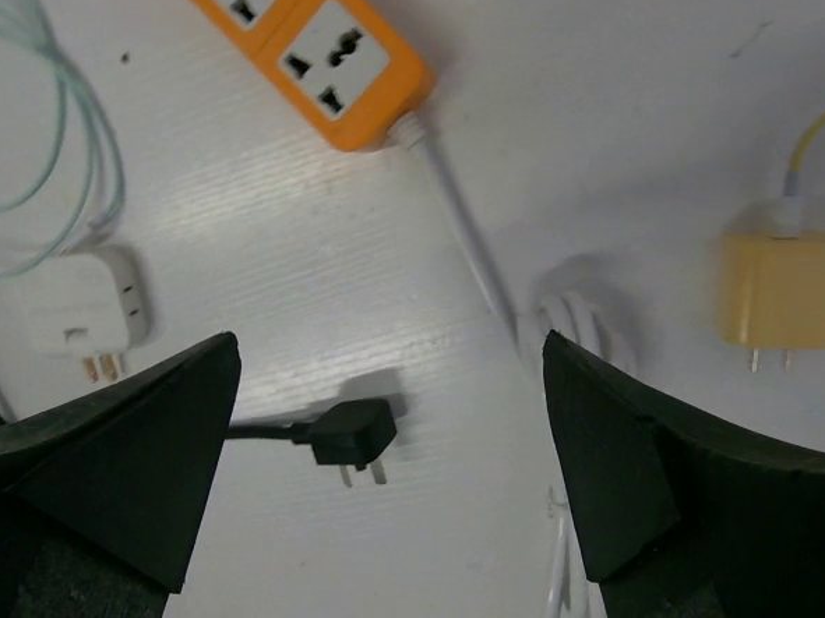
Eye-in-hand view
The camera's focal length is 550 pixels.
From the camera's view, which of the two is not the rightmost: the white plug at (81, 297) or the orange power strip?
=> The white plug.
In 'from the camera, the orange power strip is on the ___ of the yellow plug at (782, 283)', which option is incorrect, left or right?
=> Right.
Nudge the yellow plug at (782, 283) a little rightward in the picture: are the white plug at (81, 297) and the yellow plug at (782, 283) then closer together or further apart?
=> Further apart.
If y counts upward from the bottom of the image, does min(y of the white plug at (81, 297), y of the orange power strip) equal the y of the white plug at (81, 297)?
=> Yes.
